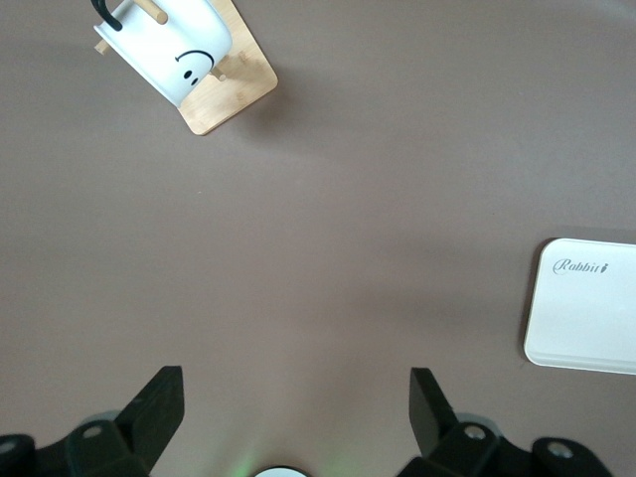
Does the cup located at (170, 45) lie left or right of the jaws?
Easy: left.

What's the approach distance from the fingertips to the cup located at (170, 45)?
0.186 meters from the fingertips.

